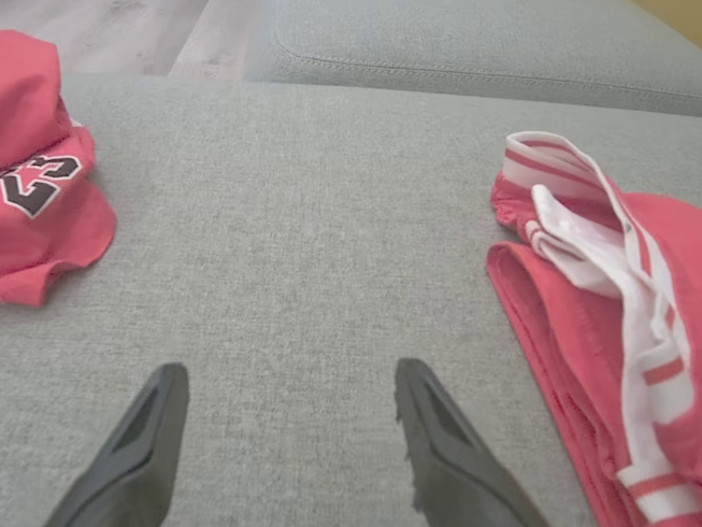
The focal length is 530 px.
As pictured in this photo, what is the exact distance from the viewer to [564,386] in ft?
0.565

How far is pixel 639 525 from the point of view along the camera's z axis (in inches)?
5.41

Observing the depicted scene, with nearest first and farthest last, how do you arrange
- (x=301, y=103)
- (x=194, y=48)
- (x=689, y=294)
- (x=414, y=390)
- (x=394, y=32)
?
(x=414, y=390)
(x=689, y=294)
(x=301, y=103)
(x=394, y=32)
(x=194, y=48)

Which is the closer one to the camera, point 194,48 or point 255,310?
point 255,310

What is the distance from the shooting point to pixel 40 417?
14.8cm

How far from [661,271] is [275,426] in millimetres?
127

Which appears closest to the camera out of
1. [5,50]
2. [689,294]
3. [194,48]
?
[689,294]

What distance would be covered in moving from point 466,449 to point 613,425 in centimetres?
8.6

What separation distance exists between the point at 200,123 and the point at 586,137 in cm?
23.3

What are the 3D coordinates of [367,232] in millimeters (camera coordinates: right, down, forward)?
(7, -13, 235)

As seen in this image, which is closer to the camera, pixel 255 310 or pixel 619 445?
pixel 619 445

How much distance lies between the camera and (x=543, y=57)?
59.7 cm

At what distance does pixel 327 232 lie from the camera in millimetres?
233

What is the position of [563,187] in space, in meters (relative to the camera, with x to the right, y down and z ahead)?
(0.087, -0.031, 0.233)

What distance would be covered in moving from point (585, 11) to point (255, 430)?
712mm

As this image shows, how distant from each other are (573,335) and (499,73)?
1.538 ft

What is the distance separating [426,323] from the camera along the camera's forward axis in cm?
19.6

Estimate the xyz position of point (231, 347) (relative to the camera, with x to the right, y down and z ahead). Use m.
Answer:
(-0.041, 0.029, 0.177)

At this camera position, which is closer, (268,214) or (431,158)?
(268,214)

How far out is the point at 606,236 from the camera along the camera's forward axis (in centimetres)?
19.3

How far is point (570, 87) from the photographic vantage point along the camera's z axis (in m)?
0.590

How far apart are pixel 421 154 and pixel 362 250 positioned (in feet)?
0.318

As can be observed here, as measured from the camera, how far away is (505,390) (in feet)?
0.583
